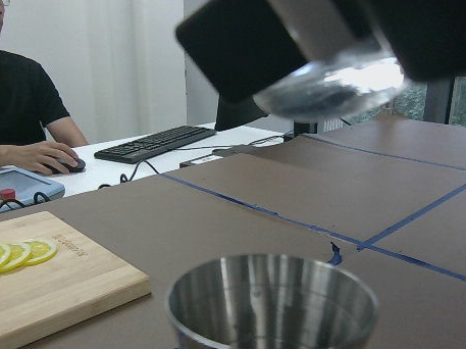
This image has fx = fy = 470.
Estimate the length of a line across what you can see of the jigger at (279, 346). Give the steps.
Physical size ≈ 4.5 cm
Endpoints: (182, 346), (362, 346)
Size in the image = 362 - 182 = 180 px
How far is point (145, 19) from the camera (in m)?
2.461
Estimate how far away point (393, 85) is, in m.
0.099
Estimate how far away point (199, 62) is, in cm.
10.3
